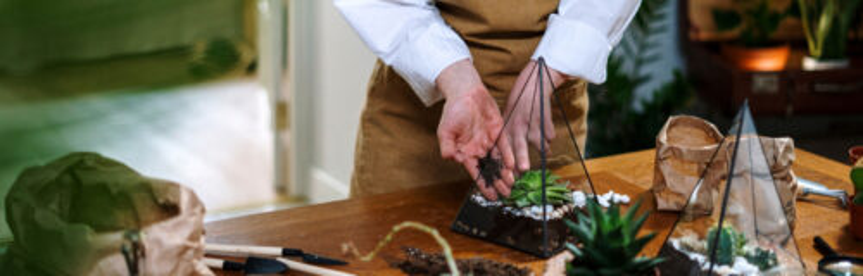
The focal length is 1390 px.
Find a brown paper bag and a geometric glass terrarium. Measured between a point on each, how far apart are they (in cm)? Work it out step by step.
Brown paper bag: at (694, 157), depth ≈ 165.3 cm
Geometric glass terrarium: at (529, 192), depth ≈ 158.1 cm
Difference across the image ≈ 20.6 cm
Depth difference = 165.3 - 158.1 = 7.2 cm
Distance = √(difference across the image² + depth difference²) = √(20.6² + 7.2²) = 21.8 cm
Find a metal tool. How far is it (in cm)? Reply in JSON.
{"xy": [270, 252], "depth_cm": 150.8}
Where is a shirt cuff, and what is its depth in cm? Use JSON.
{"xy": [428, 59], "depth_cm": 188.6}
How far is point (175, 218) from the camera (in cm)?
130.0
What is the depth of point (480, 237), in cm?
160.7
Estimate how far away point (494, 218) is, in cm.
160.8
